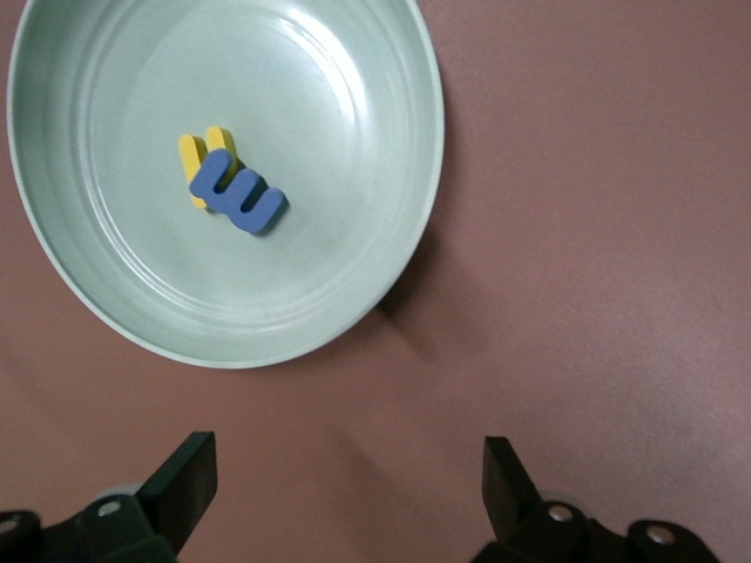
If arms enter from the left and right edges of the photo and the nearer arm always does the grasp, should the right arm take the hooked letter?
no
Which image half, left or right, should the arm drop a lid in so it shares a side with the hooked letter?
left
